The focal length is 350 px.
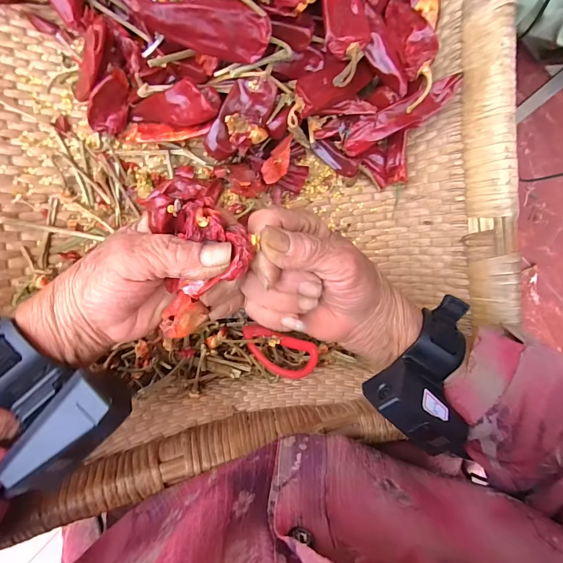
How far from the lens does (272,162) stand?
32.5cm

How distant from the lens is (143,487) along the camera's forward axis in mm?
238

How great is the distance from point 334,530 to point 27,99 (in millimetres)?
393

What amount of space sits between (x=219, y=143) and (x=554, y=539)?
338 mm

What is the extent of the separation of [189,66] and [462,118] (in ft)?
0.787

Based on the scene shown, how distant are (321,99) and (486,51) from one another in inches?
5.65

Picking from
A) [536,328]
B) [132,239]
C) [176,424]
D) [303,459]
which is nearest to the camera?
[132,239]

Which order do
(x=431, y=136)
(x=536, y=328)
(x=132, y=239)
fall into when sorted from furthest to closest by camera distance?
(x=536, y=328) → (x=431, y=136) → (x=132, y=239)

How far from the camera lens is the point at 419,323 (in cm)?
24.3

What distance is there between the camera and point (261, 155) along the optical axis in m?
0.328

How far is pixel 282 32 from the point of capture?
27.1cm

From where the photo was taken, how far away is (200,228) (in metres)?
0.178

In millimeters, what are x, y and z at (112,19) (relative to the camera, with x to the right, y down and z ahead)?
(-132, -206, 277)

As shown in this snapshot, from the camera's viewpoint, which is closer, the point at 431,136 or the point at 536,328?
the point at 431,136

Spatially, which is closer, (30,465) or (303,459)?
(30,465)

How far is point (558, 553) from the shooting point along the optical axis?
0.571 feet

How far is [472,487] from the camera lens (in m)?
0.234

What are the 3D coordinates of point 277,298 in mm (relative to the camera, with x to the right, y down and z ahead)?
(-2, 10, 209)

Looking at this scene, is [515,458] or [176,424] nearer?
[515,458]

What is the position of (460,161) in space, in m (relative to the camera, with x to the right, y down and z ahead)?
(0.164, -0.110, 0.323)

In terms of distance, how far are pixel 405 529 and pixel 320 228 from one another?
0.183 meters

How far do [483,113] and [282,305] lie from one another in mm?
252

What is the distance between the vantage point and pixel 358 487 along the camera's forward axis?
22.3 centimetres
